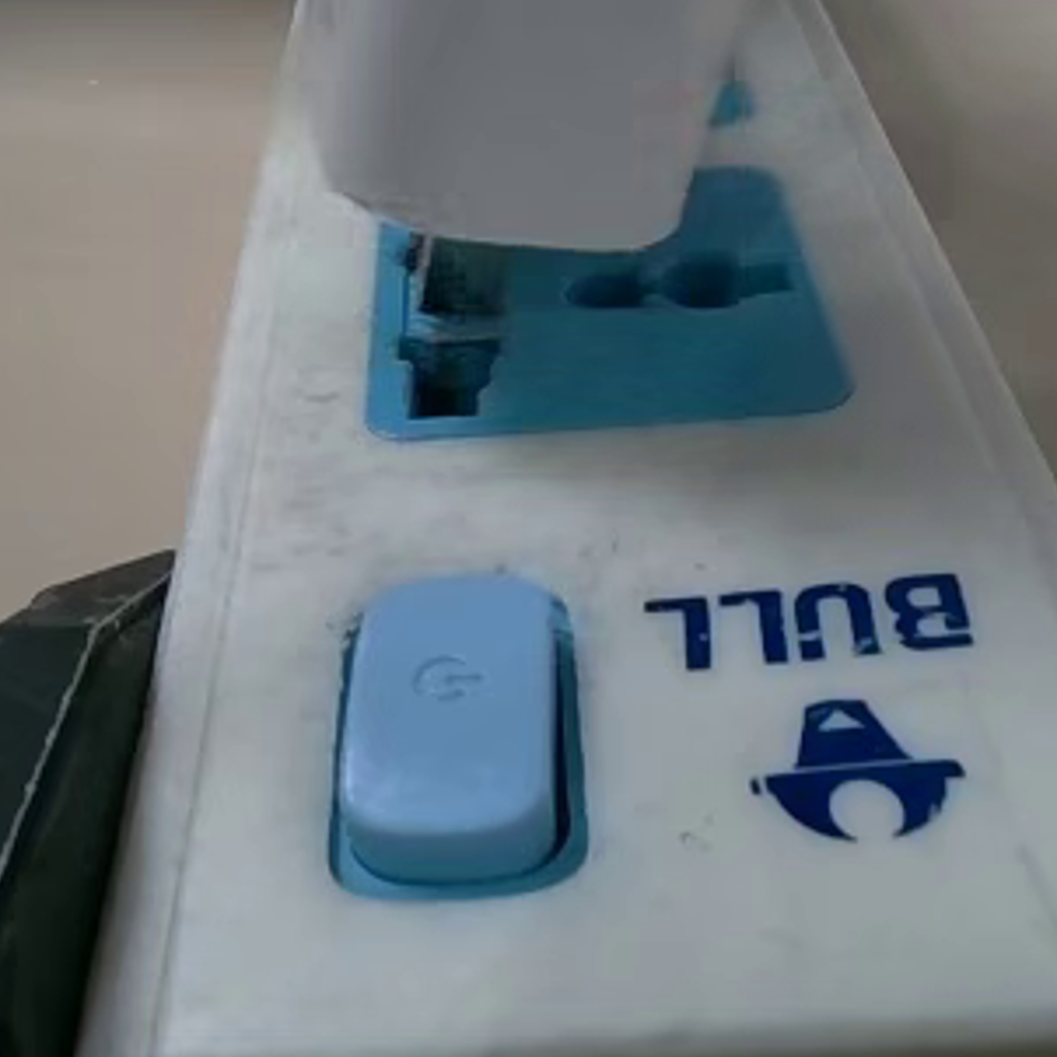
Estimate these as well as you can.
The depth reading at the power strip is 6.5 cm.
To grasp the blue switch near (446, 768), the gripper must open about 1.1 cm.
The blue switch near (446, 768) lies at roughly 6.7 cm from the camera.
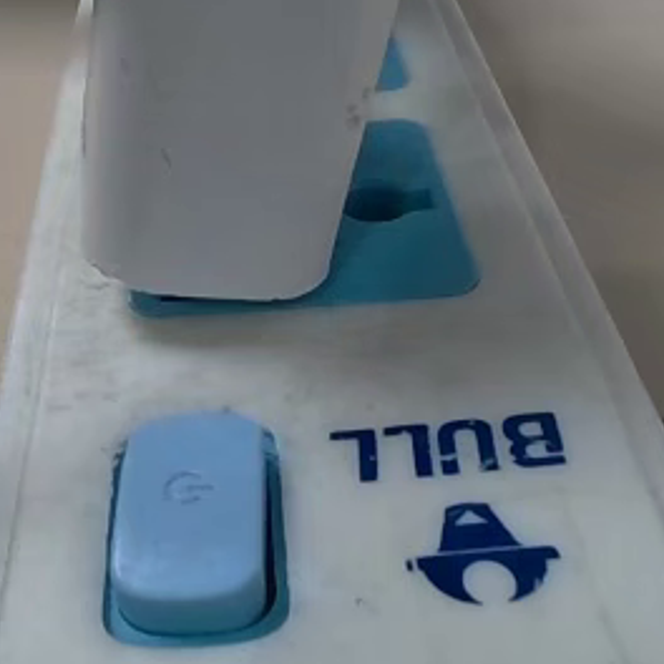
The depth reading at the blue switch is 6.7 cm.
